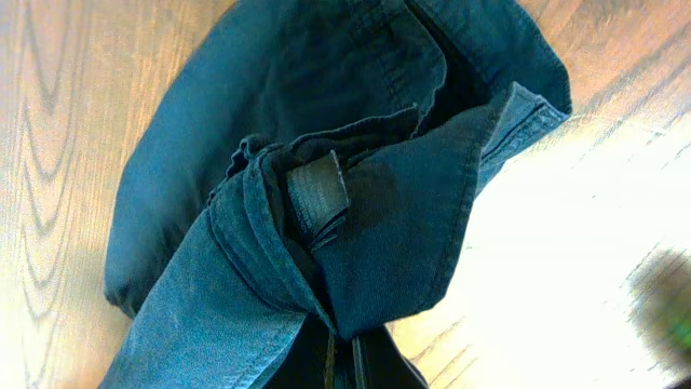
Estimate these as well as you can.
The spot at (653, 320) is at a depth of 9.0 inches.
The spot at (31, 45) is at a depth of 15.1 inches.
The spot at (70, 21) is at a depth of 13.8 inches.
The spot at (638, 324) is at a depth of 9.1 inches.
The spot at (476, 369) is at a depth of 11.3 inches.
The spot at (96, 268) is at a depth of 18.1 inches.
